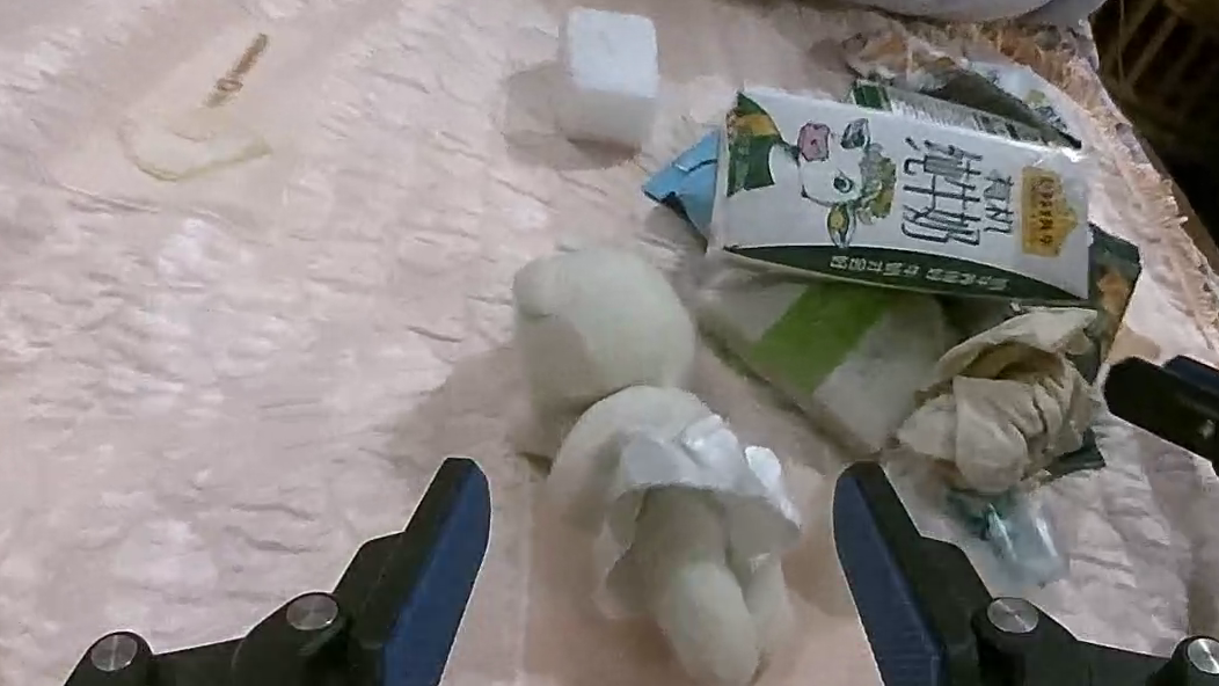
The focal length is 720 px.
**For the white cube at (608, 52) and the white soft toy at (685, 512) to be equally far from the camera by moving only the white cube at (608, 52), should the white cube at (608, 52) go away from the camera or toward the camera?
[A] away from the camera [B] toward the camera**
B

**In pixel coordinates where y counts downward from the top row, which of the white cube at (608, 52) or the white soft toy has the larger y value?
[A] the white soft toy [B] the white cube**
A

